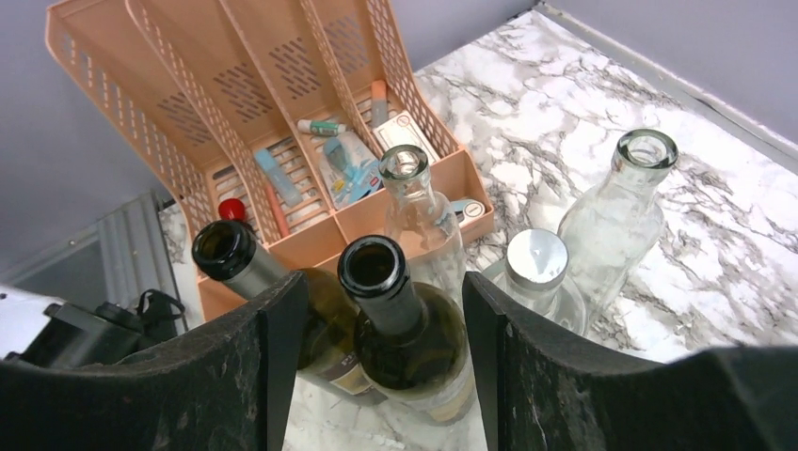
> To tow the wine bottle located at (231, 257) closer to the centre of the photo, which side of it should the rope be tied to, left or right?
Right
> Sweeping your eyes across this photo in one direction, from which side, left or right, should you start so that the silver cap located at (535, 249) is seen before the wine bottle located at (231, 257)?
Right
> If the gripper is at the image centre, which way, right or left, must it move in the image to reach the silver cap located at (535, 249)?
Right
